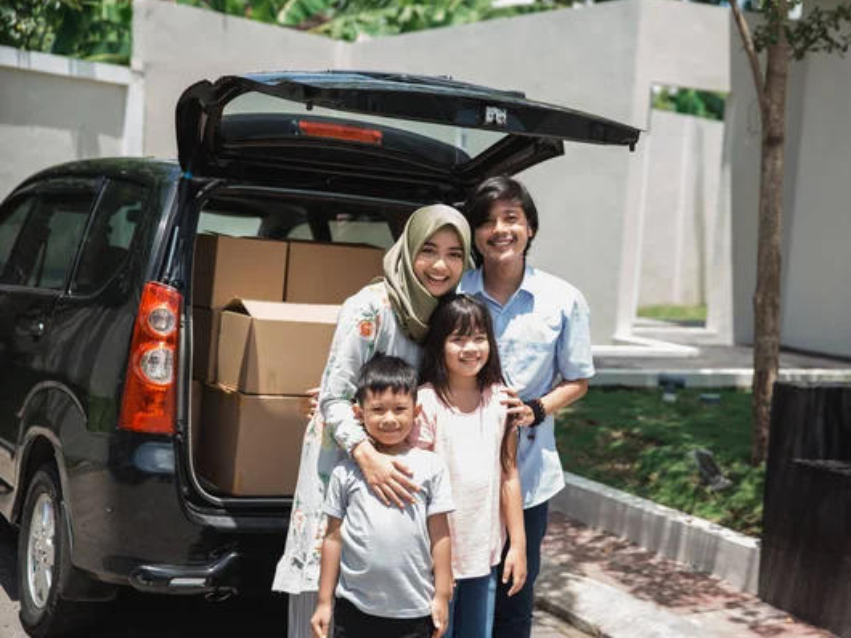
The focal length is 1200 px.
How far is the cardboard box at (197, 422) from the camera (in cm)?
456.6
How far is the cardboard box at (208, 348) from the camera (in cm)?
460.9
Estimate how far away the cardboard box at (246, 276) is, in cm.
466.4
